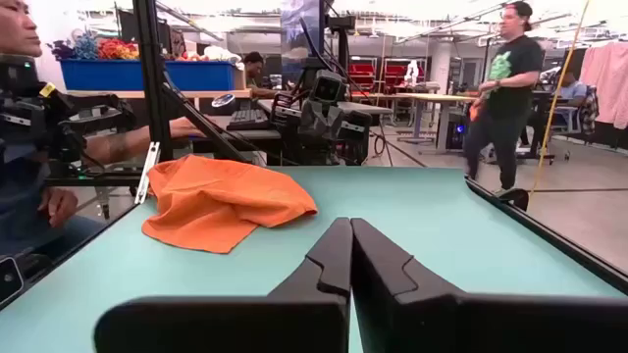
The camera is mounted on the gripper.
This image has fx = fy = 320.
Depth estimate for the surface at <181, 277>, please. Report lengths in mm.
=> 404 mm.
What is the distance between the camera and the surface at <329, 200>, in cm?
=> 64.0 cm.
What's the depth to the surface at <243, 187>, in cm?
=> 55.7 cm.
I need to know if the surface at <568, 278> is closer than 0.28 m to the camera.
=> Nope.
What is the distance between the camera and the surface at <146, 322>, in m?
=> 0.035 m.
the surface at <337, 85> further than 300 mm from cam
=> Yep.
